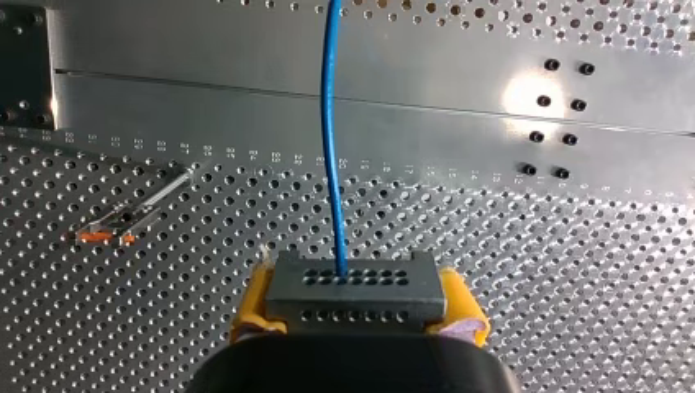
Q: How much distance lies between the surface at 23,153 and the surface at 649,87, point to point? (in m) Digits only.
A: 0.546
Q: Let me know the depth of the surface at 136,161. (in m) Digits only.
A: 0.438
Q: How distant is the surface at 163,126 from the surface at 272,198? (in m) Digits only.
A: 0.113
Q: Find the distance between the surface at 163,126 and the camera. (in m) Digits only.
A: 0.430
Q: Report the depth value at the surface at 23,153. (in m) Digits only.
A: 0.436
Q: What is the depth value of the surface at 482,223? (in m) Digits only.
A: 0.460
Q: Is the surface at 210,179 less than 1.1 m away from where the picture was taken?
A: Yep.
